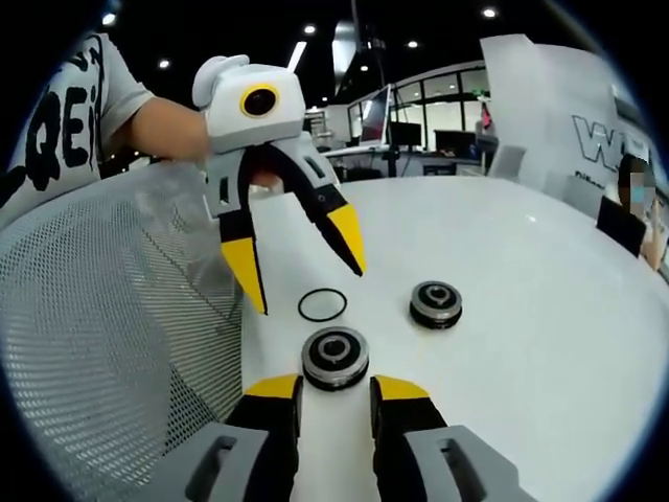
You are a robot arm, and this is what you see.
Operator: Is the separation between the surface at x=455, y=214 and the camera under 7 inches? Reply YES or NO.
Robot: NO.
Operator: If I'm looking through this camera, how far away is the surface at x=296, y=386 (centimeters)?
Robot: 9.3 centimeters.
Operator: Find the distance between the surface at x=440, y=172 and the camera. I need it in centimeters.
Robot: 187.9 centimeters.
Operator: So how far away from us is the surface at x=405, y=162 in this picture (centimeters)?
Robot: 189.7 centimeters.
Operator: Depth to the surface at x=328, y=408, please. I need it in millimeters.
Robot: 111 millimeters.
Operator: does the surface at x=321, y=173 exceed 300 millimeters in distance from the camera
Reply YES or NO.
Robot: NO.
